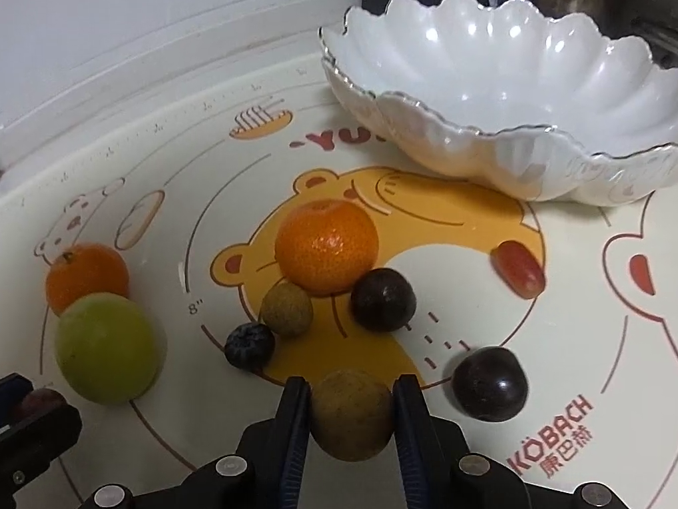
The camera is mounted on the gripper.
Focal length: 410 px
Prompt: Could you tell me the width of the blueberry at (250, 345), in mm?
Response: 21 mm

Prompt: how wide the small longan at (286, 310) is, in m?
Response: 0.023 m

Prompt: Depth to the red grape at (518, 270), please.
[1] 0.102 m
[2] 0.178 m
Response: [2]

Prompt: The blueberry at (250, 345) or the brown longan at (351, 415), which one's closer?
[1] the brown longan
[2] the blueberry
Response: [1]

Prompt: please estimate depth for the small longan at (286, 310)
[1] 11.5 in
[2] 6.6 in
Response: [2]

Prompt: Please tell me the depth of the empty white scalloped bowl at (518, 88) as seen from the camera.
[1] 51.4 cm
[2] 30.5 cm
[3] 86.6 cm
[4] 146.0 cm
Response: [2]

